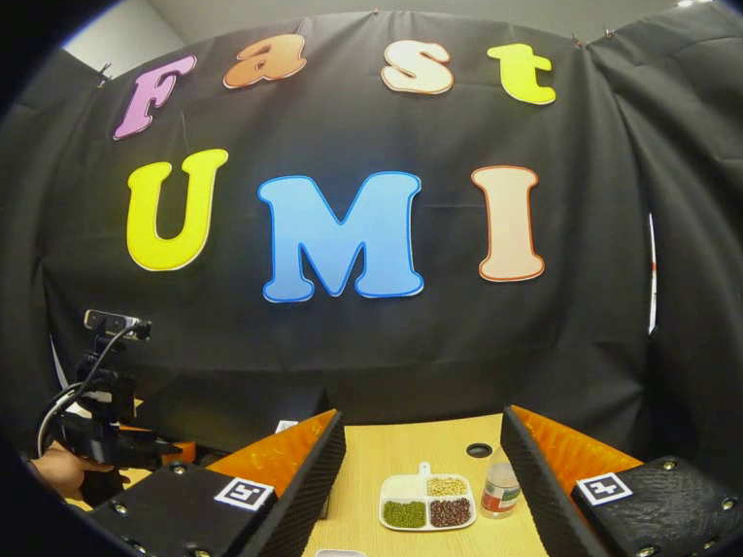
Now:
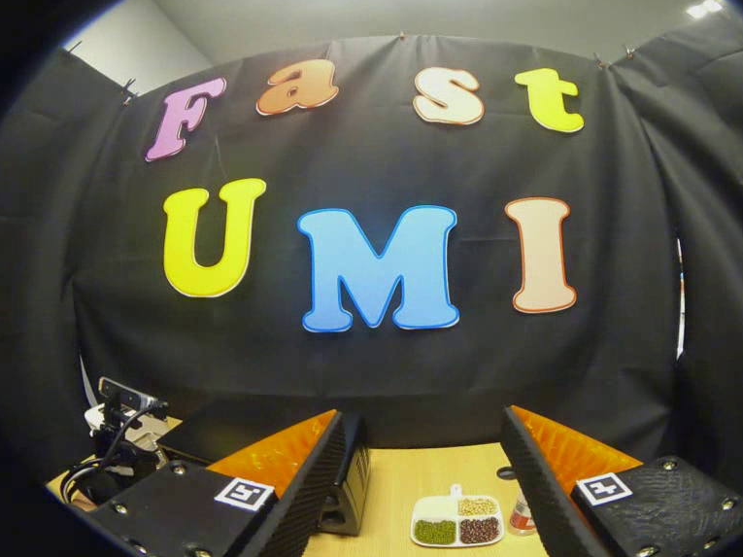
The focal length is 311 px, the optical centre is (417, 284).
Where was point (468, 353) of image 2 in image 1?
[433, 323]
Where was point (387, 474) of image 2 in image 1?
[353, 452]
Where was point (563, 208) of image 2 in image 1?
[532, 177]
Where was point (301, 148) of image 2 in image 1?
[265, 117]
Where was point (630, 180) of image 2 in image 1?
[602, 153]
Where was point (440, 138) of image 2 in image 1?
[407, 107]
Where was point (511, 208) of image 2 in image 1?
[478, 175]
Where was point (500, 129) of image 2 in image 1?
[469, 100]
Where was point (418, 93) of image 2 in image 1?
[386, 64]
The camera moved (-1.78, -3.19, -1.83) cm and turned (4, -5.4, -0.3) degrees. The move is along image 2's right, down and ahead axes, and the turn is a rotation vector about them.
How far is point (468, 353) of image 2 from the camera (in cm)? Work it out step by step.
Match in image 1: (433, 323)
Lens distortion: too large to triangulate
Depth by eye ≈ 67.9 cm
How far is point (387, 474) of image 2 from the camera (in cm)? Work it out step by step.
Match in image 1: (353, 452)
Lens distortion: too large to triangulate
Depth by eye ≈ 54.6 cm
